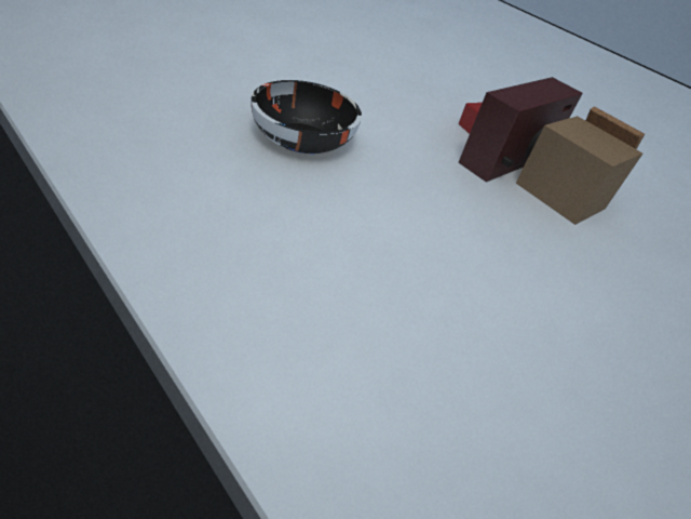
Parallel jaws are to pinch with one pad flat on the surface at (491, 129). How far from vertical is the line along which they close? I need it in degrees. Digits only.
90
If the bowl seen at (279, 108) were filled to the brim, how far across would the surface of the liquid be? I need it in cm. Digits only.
8.3
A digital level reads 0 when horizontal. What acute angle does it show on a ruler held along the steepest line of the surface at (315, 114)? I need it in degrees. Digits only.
43
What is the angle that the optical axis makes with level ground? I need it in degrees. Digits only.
42
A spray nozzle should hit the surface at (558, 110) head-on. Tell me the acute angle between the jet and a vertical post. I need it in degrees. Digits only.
87
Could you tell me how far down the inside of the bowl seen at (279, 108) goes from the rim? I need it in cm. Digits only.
2.9
